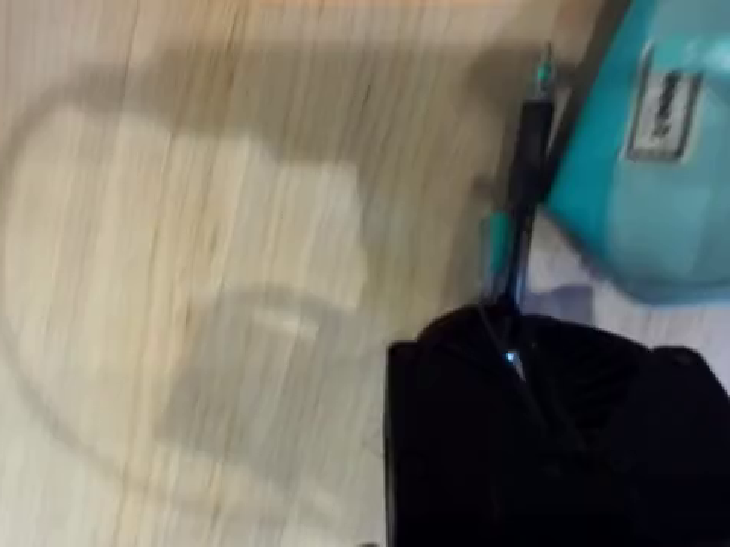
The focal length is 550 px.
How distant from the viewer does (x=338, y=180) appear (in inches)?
7.82

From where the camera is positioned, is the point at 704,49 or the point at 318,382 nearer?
the point at 704,49

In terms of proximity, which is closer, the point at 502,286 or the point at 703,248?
the point at 703,248

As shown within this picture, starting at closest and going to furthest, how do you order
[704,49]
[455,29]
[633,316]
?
[704,49]
[455,29]
[633,316]

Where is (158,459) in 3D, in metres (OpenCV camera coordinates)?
(-0.081, 0.073, 0.218)

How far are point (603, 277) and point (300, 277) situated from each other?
115 millimetres

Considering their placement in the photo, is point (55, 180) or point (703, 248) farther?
point (55, 180)

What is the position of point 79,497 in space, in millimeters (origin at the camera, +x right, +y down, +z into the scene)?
(-113, 89, 220)

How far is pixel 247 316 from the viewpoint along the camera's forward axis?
20.7 cm

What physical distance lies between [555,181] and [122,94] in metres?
0.155

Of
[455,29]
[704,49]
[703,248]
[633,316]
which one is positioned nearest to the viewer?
[704,49]

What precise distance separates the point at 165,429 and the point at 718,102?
0.696 ft

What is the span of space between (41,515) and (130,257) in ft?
0.370

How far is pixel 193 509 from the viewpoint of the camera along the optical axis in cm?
22.3

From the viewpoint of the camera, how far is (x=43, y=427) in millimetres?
213

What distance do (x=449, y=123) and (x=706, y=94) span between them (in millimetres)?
79

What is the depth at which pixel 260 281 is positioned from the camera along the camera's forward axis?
0.205m

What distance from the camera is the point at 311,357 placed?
0.212 m

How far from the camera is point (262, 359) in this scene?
211mm

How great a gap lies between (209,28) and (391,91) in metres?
0.065

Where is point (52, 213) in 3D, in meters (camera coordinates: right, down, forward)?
(-0.110, -0.021, 0.197)

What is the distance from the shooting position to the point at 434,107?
195 mm

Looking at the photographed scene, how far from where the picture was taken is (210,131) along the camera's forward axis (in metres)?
0.194
